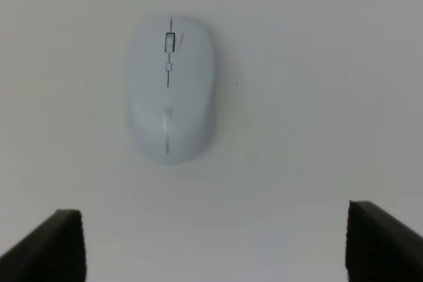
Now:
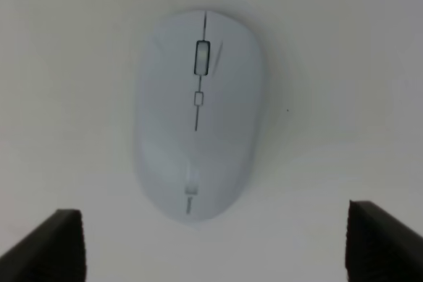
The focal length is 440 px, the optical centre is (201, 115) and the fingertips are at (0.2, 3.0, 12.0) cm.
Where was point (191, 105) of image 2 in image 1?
[163, 71]
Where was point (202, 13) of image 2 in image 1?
[169, 17]
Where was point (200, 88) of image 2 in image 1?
[170, 60]
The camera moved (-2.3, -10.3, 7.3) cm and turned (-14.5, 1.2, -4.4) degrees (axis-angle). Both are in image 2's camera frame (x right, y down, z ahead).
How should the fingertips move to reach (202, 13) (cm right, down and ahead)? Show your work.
In image 1: (169, 17)
Lens distortion: small
Without the rotation = (169, 17) rotated by (14.5, -1.2, 4.4) degrees = (169, -113)
Shift in y = -113 - 13 = -126 px
Pixels from centre = -113 - 115 = -228 px
Depth = (focal length · move down - pixels from centre · move ahead) / shift = (440 · (-10.3) - (-228) · 7.3) / (-126) = (-4532 - (-1664.4)) / (-126) = -2867.6 / (-126) = 22.8 cm
Right of the camera = (x - centre x) · depth / focal length = (202 - 201) · 22.8 / 440 = 0.1 cm
Down from the camera = (y - centre y) · depth / focal length = (13 - 115) · 22.8 / 440 = -5.3 cm
From the fingertips = (right, down, depth) - fingertips = (0.1, -5.3, 22.8) - (0.2, 3.0, 12.0) = (-0.1, -8.3, 10.8) cm
Would the fingertips close on that exact spot? no
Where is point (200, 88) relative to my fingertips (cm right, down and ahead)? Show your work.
In image 1: (170, 60)
Lens distortion: small
Without the rotation = (170, 60) rotated by (14.5, -1.2, 4.4) degrees = (167, -62)
Shift in y = -62 - 88 = -150 px
Pixels from centre = -62 - 115 = -177 px
Depth = (focal length · move down - pixels from centre · move ahead) / shift = (440 · (-10.3) - (-177) · 7.3) / (-150) = (-4532 - (-1292.1)) / (-150) = -3239.9 / (-150) = 21.6 cm
Right of the camera = (x - centre x) · depth / focal length = (200 - 201) · 21.6 / 440 = 0.0 cm
Down from the camera = (y - centre y) · depth / focal length = (88 - 115) · 21.6 / 440 = -1.3 cm
From the fingertips = (right, down, depth) - fingertips = (0.0, -1.3, 21.6) - (0.2, 3.0, 12.0) = (-0.2, -4.3, 9.6) cm
Would the fingertips close on that exact spot? no
